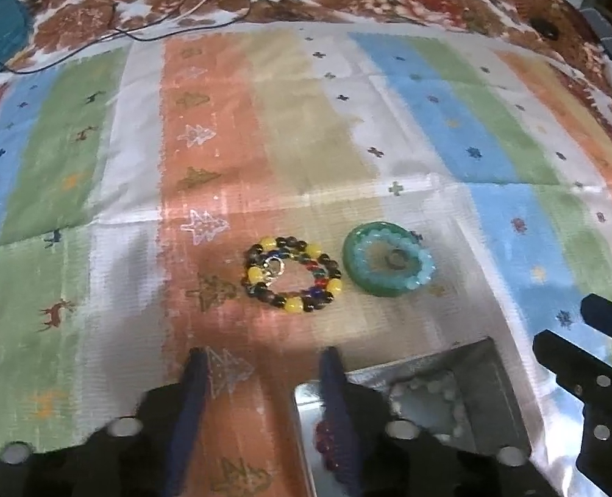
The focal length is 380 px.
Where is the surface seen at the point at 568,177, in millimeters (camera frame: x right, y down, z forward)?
(386, -107, 443)

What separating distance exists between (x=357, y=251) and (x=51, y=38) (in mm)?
720

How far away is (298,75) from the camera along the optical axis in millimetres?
478

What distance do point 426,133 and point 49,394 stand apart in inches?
18.82

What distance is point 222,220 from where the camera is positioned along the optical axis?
332 mm

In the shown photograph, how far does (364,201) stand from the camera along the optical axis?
1.182 feet

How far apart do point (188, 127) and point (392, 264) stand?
269 mm

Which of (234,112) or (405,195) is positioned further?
(234,112)

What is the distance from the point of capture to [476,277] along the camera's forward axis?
32.4 cm

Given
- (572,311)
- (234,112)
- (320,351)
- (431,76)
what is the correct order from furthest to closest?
(431,76)
(234,112)
(572,311)
(320,351)

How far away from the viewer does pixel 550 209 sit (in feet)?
1.291

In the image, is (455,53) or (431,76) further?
(455,53)

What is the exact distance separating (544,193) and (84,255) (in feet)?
1.709

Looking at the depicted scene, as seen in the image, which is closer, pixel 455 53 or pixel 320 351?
pixel 320 351

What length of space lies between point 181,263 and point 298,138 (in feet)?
0.638

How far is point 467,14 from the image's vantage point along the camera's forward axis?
28.01 inches

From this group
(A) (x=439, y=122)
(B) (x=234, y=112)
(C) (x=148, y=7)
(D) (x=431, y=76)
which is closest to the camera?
(B) (x=234, y=112)

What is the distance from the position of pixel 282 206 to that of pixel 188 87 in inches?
9.20

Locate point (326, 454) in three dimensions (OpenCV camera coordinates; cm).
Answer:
(1.7, 13.8, 22.7)

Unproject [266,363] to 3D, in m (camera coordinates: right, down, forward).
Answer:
(-0.028, 0.084, 0.263)

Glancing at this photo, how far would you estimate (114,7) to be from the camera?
58.4cm

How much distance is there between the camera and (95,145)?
372 mm

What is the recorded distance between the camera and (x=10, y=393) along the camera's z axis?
0.211 m
